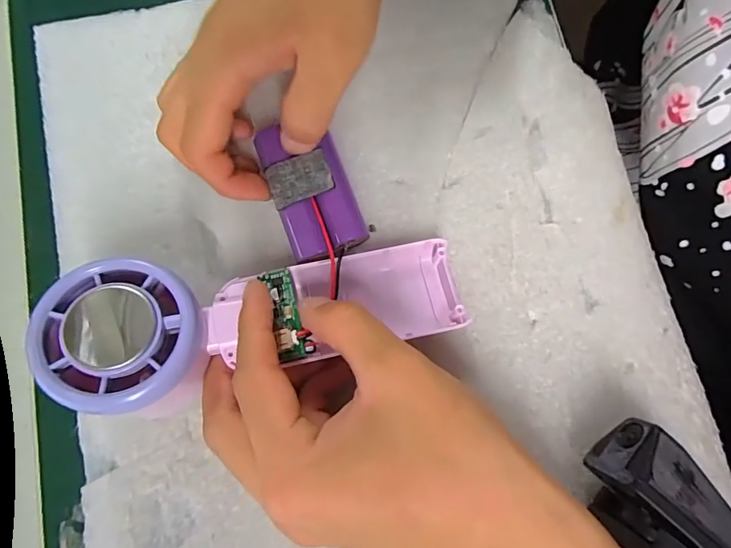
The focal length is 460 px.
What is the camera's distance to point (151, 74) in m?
0.24

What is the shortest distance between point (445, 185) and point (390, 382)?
11.6cm

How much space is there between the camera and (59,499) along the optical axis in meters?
0.21

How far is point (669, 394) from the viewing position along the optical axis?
208mm

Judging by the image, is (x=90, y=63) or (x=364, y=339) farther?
(x=90, y=63)

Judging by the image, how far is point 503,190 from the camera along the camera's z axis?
227 mm

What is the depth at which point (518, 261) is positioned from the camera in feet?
0.72

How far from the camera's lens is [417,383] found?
153mm

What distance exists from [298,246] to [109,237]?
97 millimetres

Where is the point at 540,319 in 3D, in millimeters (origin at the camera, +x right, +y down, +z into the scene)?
(82, 21, 214)

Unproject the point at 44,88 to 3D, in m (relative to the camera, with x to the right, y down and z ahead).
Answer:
(-0.166, -0.096, 0.238)

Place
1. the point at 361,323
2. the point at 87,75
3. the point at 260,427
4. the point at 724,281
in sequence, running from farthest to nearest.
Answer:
the point at 87,75 → the point at 724,281 → the point at 361,323 → the point at 260,427

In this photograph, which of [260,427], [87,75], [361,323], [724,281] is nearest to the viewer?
[260,427]

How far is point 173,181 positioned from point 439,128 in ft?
0.45

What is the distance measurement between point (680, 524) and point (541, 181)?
15.0 centimetres

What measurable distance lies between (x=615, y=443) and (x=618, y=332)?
54mm

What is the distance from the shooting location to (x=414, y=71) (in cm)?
24.3

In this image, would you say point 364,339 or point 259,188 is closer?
point 364,339

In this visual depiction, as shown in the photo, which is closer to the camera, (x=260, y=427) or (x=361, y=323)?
(x=260, y=427)

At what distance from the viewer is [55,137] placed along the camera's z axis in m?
0.23

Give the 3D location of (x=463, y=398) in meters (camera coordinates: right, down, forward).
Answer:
(0.033, 0.042, 0.154)

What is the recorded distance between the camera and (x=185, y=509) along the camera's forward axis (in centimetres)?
20.3

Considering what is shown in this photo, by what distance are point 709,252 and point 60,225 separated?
308mm
